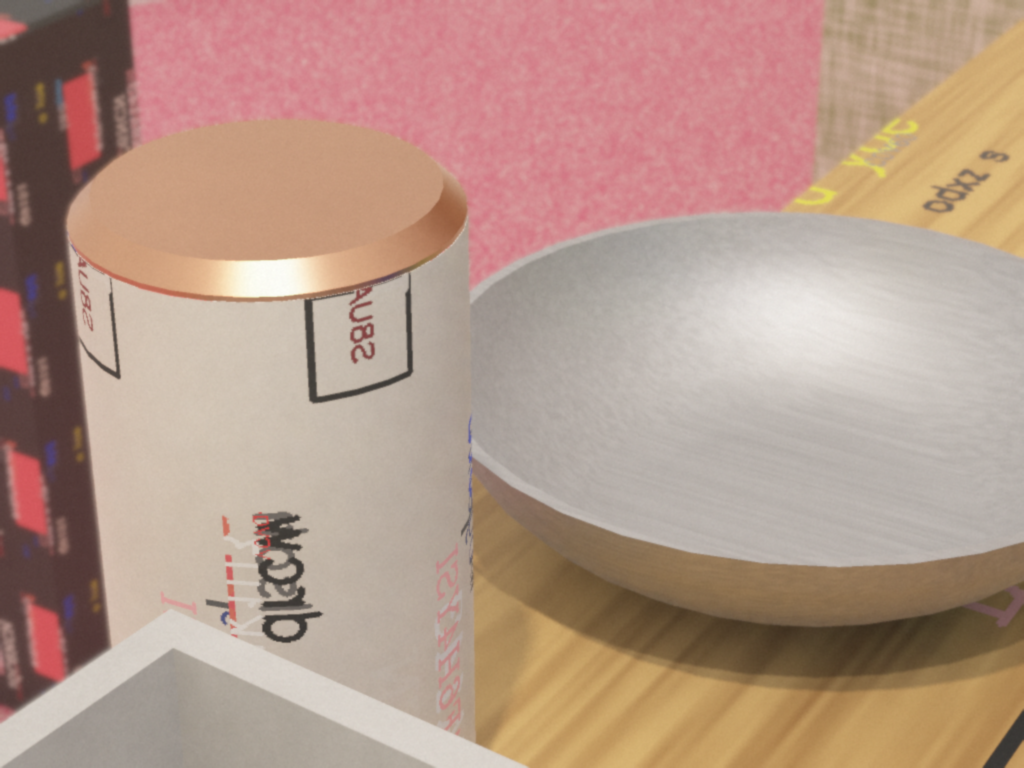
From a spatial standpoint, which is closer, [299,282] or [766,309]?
[299,282]

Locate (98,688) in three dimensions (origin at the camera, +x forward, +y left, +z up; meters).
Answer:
(0.328, 0.060, -0.044)

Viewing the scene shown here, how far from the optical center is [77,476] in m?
1.72

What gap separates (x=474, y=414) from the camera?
500 mm

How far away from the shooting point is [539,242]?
2.61m

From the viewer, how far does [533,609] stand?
1.570 ft

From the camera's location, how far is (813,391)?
54.7 centimetres

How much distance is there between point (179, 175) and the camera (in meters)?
0.38

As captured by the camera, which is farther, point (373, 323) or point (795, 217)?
point (795, 217)

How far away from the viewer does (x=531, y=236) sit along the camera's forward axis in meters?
2.63

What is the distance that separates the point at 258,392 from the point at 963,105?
0.43m

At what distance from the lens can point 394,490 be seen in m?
0.37

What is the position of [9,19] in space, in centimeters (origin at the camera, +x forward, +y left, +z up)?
(155.8, 34.7, 25.1)

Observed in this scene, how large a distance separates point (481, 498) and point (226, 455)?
0.16m

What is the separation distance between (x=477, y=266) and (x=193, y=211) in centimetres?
219.7

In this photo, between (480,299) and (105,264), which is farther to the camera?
(480,299)

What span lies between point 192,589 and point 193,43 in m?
2.90
